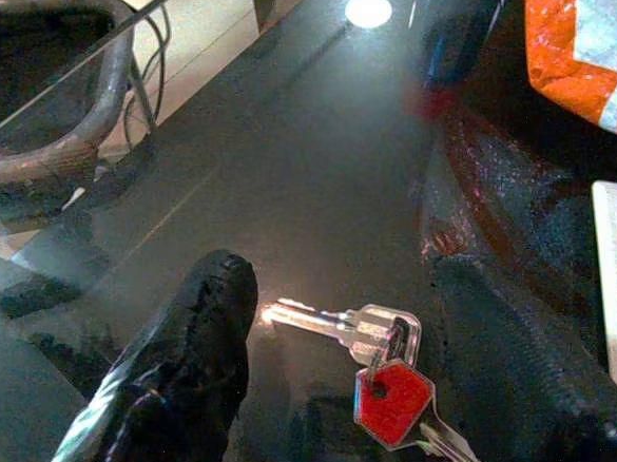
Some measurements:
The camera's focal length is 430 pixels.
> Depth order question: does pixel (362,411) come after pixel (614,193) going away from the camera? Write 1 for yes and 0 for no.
0
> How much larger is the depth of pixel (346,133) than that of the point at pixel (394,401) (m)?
0.07 m, approximately.
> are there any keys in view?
Yes, there are keys lying on the dark surface.
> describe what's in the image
A wrist-camera view of a dark, shiny tabletop with a silver key and a red-headed key joined together near a black gripper finger, with some netting and an orange and white item off to the right.
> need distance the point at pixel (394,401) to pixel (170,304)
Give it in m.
Estimated: 0.07 m.
